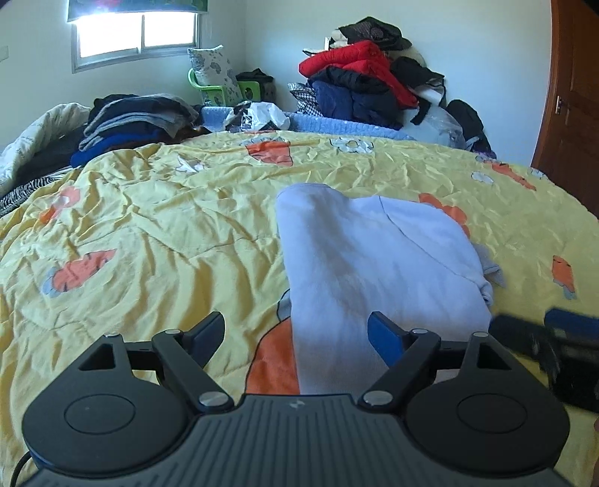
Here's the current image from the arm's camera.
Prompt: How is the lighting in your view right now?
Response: Daylight, with an overexposed window

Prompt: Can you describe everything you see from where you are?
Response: A pale lilac garment lies on a yellow bedspread with orange patterns, just beyond my black gripper. Piles of clothes and fabric sit behind it, along with a green chair holding a cushion. There is a bright window on the left of the back of the room and a brown door on the right.

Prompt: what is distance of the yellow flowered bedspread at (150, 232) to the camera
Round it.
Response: 11 inches

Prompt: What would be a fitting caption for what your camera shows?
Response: Gripper facing a garment on a yellow bedspread

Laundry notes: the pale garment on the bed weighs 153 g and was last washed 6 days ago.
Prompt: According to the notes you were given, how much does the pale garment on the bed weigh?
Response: The pale garment weighs 153 g.

